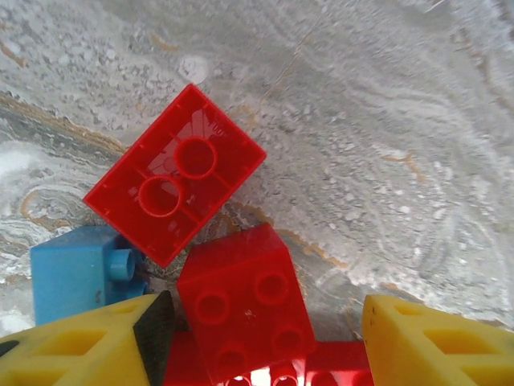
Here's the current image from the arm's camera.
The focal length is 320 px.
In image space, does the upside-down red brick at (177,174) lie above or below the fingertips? Above.
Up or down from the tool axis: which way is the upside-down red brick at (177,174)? Up.
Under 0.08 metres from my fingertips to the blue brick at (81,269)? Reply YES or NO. YES.
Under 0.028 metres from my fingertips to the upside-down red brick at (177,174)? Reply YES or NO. NO.
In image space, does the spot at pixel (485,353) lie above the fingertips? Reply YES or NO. NO.
